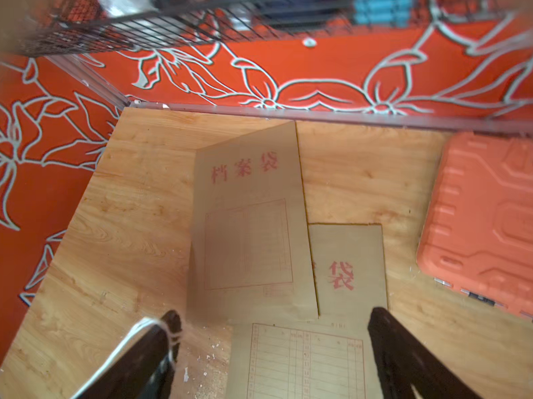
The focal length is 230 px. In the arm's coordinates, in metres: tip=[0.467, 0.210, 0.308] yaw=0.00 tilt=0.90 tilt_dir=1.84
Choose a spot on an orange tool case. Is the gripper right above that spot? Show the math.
Orange tool case: pixel (512, 244)
Where the gripper would land: (335, 300)
Error right in the picture ~ 0.204 m
Error up in the picture ~ 0.058 m
Picture right, in the arm's axes = (cos(yaw), sin(yaw)) = (cos(0.00), sin(0.00)) = (1.000, 0.000)
Picture up, in the arm's axes = (-sin(yaw), cos(yaw)) = (0.000, 1.000)
Move = error right * picture right + error up * picture up = 0.204 * (1.000, 0.000) + 0.058 * (0.000, 1.000) = (0.204, 0.058) m
Target = tip + move = (0.467, 0.210) + (0.204, 0.058) = (0.671, 0.268) m
Length of the move = sqrt(0.204**2 + 0.058**2) = 0.212 m
Lined up (within 0.02 m)? 0.212 >= 0.02, so no
